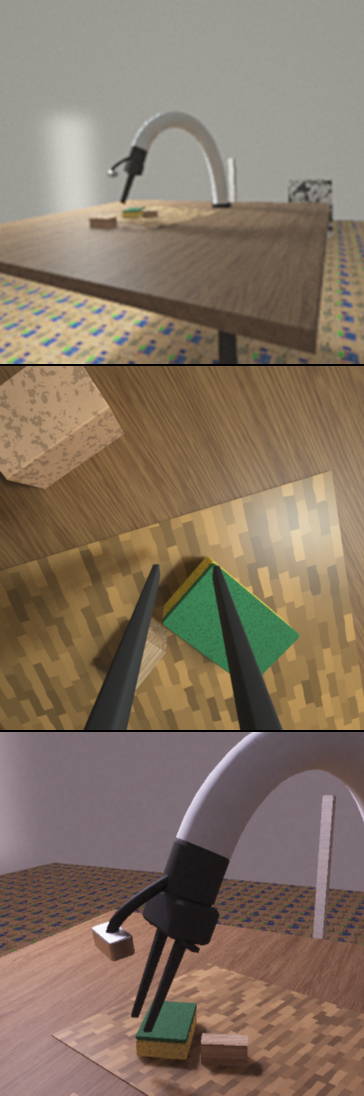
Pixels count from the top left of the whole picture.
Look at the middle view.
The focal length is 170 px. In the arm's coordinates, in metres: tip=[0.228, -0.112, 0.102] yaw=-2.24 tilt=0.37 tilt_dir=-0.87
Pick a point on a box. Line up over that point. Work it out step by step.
Box: at (51, 423)
Going straight down, the gripper lands at: (181, 552)
Error right in the image ≈ -0.087 m
Error up in the image ≈ 0.091 m
Image right, in the arm's axes = (cos(yaw), sin(yaw)) = (cos(-2.24), sin(-2.24)) = (-0.620, -0.784)
Image up, in the arm's axes = (-sin(yaw), cos(yaw)) = (0.784, -0.620)
Move = error right · image right + error up · image up = -0.087 · (-0.620, -0.784) + 0.091 · (0.784, -0.620) = (0.125, 0.012) m
Goal = tip + move = (0.228, -0.112) + (0.125, 0.012) = (0.353, -0.100) m
Length of the move = √(0.125² + 0.012²) = 0.126 m
Lined up before moving (within 0.02 m)? 0.126 ≥ 0.02, so no
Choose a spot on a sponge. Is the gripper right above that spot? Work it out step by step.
Sponge: at (203, 622)
Going straight down, the gripper lands at: (181, 552)
Error right in the image ≈ 0.017 m
Error up in the image ≈ -0.053 m
Image right, in the arm's axes = (cos(yaw), sin(yaw)) = (cos(-2.24), sin(-2.24)) = (-0.620, -0.784)
Image up, in the arm's axes = (-sin(yaw), cos(yaw)) = (0.784, -0.620)
Move = error right · image right + error up · image up = 0.017 · (-0.620, -0.784) + (-0.053) · (0.784, -0.620) = (-0.052, 0.020) m
Goal = tip + move = (0.228, -0.112) + (-0.052, 0.020) = (0.176, -0.092) m
Length of the move = √((-0.052)² + 0.020²) = 0.056 m
Lined up (within 0.02 m)? 0.056 ≥ 0.02, so no
